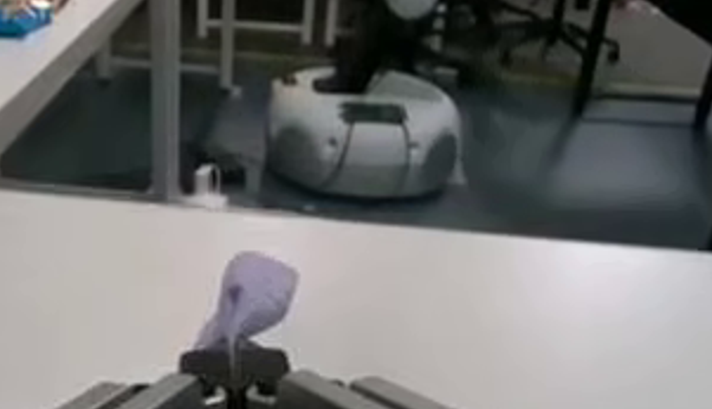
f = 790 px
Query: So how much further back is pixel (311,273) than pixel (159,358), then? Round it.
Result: The depth of pixel (311,273) exceeds that of pixel (159,358) by 9cm.
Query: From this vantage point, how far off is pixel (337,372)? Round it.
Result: The depth of pixel (337,372) is 41cm.
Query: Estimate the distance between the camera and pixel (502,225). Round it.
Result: The camera's distance to pixel (502,225) comes out to 229cm.
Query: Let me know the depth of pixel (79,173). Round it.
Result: The camera sees pixel (79,173) at a depth of 227cm.
